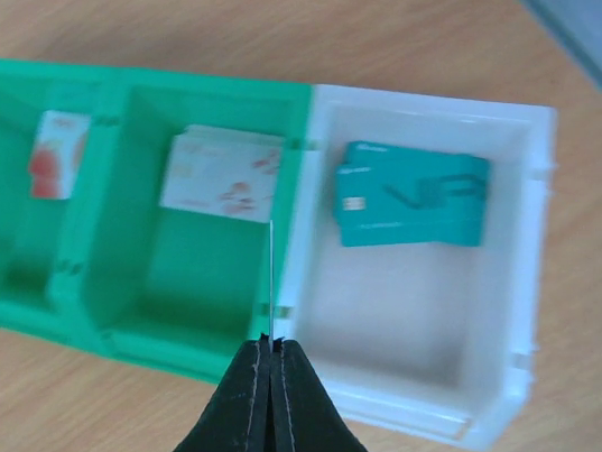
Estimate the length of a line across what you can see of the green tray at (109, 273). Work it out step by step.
True span ~ 17.9 cm
Edge pixels: (75, 346), (139, 70)
Span in pixels = sqrt((139 - 75)**2 + (346 - 70)**2) = 283 px
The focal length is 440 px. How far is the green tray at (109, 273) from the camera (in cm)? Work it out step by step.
Distance from the camera = focal length * true span / span in pixels = 440 * 17.9 / 283 = 27.8 cm
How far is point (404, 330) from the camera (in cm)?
28.1
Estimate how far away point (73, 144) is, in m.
0.342
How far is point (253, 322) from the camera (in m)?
0.228
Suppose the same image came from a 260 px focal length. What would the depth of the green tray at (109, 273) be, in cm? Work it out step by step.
Distance from the camera = focal length * true span / span in pixels = 260 * 17.9 / 283 = 16.4 cm
